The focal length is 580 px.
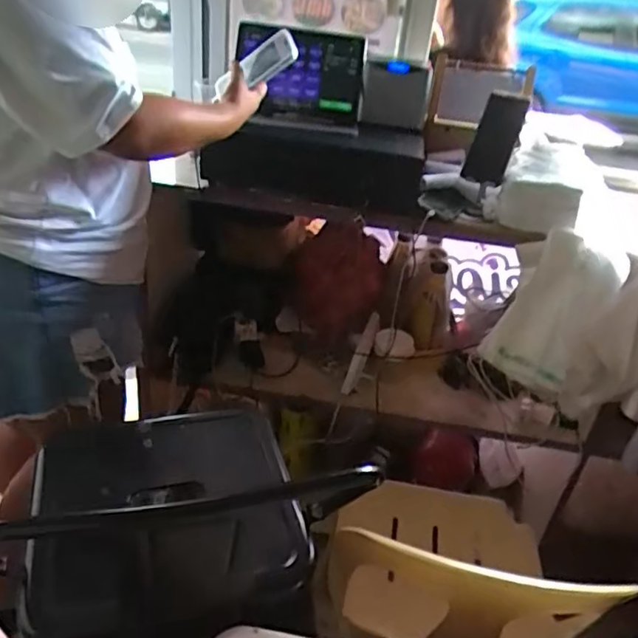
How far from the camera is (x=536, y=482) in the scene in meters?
1.597

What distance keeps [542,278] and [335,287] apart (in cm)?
52.4

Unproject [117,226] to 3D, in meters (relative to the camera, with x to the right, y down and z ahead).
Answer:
(-0.335, -0.154, 0.965)

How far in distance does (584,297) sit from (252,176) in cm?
63.4

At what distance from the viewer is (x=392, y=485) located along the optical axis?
3.911 ft

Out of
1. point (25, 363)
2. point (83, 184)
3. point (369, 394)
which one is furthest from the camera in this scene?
point (369, 394)

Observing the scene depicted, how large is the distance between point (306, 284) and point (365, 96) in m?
0.476

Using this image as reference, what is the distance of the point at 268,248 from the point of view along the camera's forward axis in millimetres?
1483

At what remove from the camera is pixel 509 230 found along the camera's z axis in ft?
3.459

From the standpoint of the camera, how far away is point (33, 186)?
2.719 feet

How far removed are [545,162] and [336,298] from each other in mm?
570

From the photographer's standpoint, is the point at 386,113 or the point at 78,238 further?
the point at 386,113

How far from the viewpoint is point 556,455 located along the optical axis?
1.578m

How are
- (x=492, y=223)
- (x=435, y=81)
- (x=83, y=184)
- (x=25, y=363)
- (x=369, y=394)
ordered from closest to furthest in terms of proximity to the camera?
1. (x=83, y=184)
2. (x=25, y=363)
3. (x=492, y=223)
4. (x=435, y=81)
5. (x=369, y=394)

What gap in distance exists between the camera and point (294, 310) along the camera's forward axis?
4.728 feet

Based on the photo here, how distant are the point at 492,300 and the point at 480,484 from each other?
498 mm

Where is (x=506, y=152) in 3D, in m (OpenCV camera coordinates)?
(0.355, -0.314, 1.097)

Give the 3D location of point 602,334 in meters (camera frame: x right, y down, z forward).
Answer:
(0.492, 0.026, 1.010)

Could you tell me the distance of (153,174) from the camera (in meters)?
1.054

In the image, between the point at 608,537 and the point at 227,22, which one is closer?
the point at 608,537

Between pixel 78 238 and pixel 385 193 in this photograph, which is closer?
pixel 78 238

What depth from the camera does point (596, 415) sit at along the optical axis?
3.974ft

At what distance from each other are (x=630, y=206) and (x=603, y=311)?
0.367 meters
